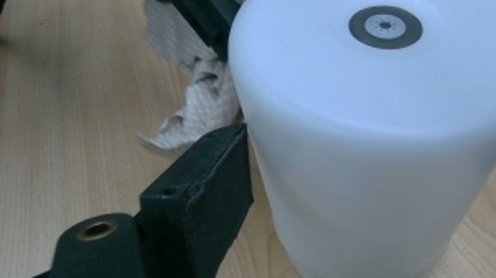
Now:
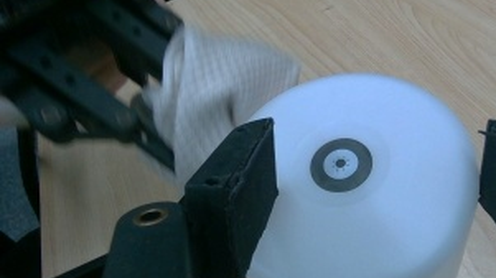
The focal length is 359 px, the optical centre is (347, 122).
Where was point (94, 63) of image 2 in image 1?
out of view
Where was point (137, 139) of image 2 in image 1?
moved
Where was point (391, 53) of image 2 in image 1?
hidden
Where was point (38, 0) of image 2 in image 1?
out of view
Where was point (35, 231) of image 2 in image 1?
out of view
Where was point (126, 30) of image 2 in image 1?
out of view
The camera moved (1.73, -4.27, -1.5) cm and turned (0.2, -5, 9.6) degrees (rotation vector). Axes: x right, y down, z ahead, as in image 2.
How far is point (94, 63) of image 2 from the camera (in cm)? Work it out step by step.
Match in image 1: out of view, so can't triangulate
Depth: about 16.6 cm
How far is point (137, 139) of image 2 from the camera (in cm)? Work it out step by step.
Match in image 1: it moved, so can't triangulate
Depth: about 14.0 cm
